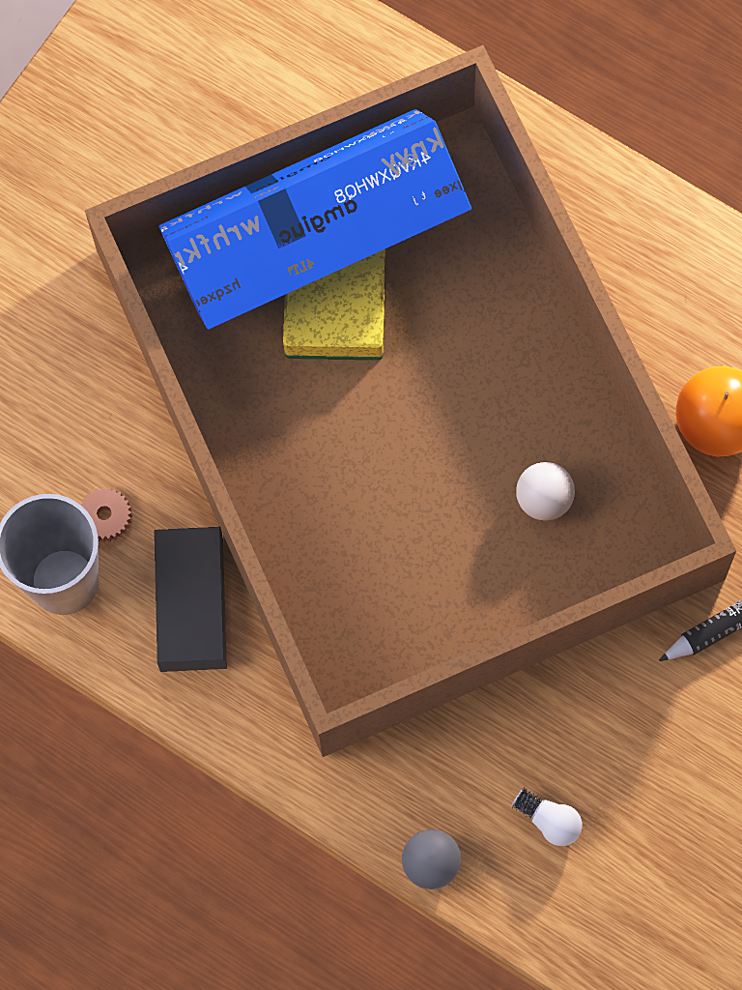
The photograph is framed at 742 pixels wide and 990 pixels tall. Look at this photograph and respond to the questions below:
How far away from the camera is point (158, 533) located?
191.7cm

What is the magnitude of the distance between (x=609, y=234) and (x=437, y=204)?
0.157 m

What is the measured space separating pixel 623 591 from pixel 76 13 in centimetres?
60.0

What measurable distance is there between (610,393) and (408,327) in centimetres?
14.9

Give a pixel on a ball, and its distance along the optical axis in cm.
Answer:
(431,858), 183.8 cm

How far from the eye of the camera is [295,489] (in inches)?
76.72

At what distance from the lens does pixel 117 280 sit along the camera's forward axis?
1918 millimetres

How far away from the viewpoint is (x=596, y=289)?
191.0 centimetres

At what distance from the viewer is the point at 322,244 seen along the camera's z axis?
1.900m

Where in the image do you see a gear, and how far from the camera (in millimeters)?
[112,505], 1941 millimeters

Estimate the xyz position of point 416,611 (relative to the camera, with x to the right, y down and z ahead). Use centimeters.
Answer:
(3.1, 7.9, 192.2)

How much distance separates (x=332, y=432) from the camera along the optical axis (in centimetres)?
196.0

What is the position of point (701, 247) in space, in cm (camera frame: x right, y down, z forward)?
(23.4, -17.5, 199.8)

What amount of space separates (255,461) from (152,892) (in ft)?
2.801

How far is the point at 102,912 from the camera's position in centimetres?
269.2

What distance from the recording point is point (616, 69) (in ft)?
9.627
